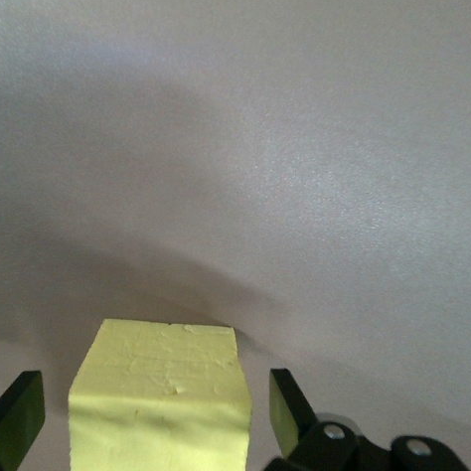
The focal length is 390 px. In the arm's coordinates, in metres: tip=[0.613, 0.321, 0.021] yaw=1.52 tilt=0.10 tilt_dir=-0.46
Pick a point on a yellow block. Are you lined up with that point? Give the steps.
Yellow block: pixel (161, 396)
Spot straight below the gripper: (156, 374)
Error right in the image ≈ 0.005 m
Error up in the image ≈ 0.015 m (measured parallel to the ground, though from here the point appears below the landing spot)
Image right, in the arm's axes = (cos(yaw), sin(yaw)) = (cos(1.52), sin(1.52)) = (0.051, 0.999)
Image up, in the arm's axes = (-sin(yaw), cos(yaw)) = (-0.999, 0.051)
Move = error right × image right + error up × image up = 0.005 × (0.051, 0.999) + 0.015 × (-0.999, 0.051) = (-0.015, 0.006) m
Target = tip + move = (0.613, 0.321) + (-0.015, 0.006) = (0.598, 0.327) m
Length of the move = √((-0.015)² + 0.006²) = 0.016 m
Lined up (within 0.02 m)? 0.016 < 0.02, so yes
